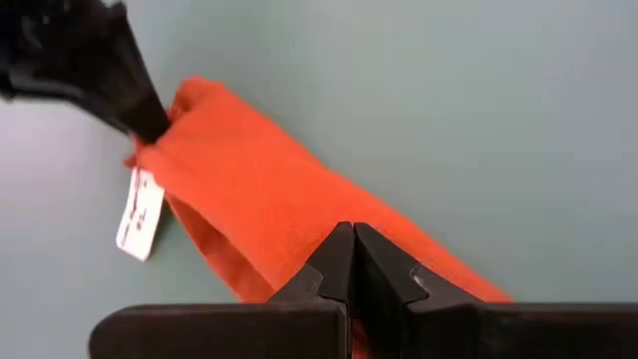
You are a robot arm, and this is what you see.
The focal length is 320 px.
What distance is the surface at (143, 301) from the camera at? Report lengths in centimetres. 20.8
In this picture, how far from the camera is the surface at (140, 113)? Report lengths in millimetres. 195
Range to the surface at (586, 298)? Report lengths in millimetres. 139
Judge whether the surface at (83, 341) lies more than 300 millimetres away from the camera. No.
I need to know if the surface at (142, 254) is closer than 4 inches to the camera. No.
